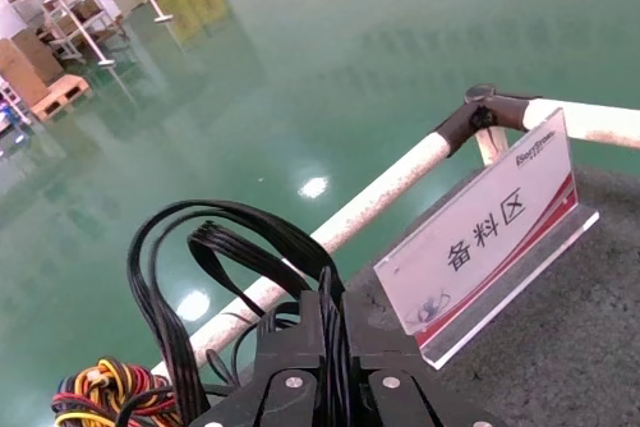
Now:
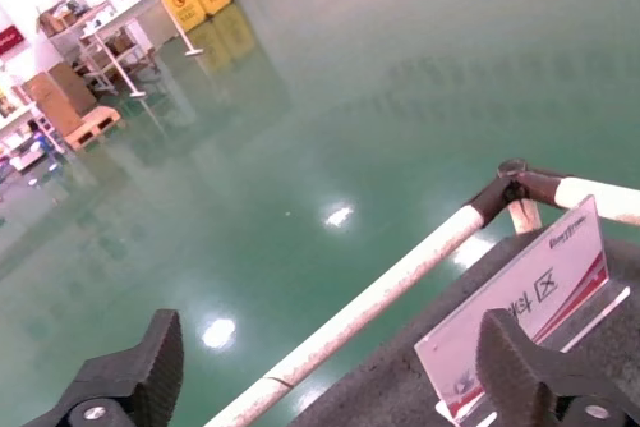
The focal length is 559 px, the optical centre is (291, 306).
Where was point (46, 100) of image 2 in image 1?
[10, 68]
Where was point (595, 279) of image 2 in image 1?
[565, 203]
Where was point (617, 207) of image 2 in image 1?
[587, 124]
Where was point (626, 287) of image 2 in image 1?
[596, 211]
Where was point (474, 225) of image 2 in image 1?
[440, 153]
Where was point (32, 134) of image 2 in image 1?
out of view
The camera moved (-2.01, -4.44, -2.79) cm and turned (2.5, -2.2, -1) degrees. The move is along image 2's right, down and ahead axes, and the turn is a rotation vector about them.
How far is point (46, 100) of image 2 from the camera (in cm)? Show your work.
In image 1: (10, 68)
Lens distortion: small
Without the rotation = (10, 68) rotated by (-2.5, 2.2, 1) degrees = (45, 96)
Disparity in y = 96 - 100 = -4 px, too small to triangulate
Depth ≈ 748.9 cm
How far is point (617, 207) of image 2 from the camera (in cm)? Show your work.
In image 1: (587, 124)
Lens distortion: small
Without the rotation = (587, 124) rotated by (-2.5, 2.2, 1) degrees = (614, 152)
Disparity in y = 152 - 207 = -55 px
Pixels from centre = 152 - 306 = -154 px
Depth = (focal length * move down - pixels from centre * move ahead) / disparity = (559 * (-4.44) - (-154) * (-2.79)) / (-55) = (-2481.96 - 429.66) / (-55) = -2911.62 / (-55) = 52.9 cm
